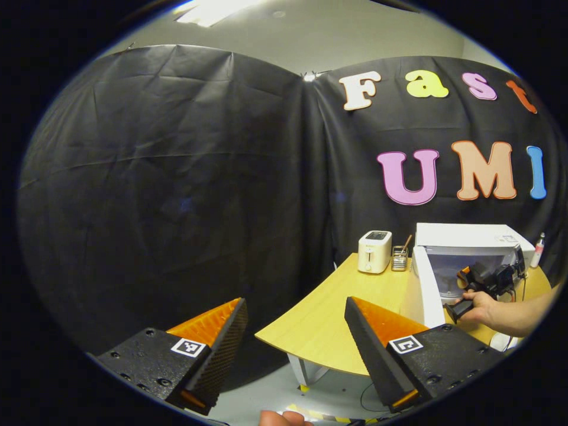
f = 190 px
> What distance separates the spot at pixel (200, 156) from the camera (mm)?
568 millimeters
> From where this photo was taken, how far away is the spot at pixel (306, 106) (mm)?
973 millimeters
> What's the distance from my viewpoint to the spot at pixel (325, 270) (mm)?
1030 millimeters
